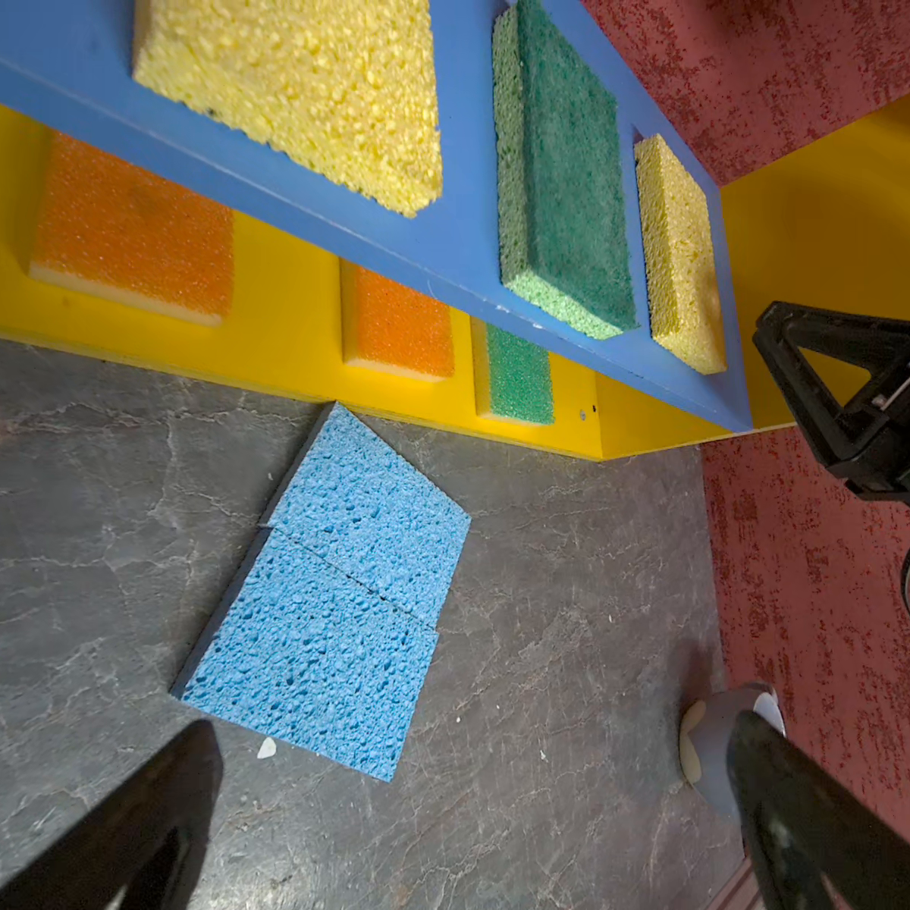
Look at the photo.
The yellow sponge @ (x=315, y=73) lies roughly 0.145 m from the fingertips.
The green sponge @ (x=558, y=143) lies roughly 0.201 m from the fingertips.
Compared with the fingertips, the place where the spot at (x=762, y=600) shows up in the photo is higher.
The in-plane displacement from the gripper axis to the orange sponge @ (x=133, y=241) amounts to 0.134 m left and 0.066 m up.
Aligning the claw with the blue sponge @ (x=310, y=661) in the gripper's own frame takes 0.078 m left and 0.110 m down.
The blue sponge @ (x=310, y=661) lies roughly 0.181 m from the fingertips.
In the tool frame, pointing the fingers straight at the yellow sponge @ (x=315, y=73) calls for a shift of 0.037 m left and 0.109 m up.
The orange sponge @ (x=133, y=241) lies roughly 0.219 m from the fingertips.
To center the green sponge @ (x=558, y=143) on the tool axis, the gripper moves 0.036 m right and 0.099 m up.
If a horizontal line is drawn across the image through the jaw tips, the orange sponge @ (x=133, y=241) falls above it.
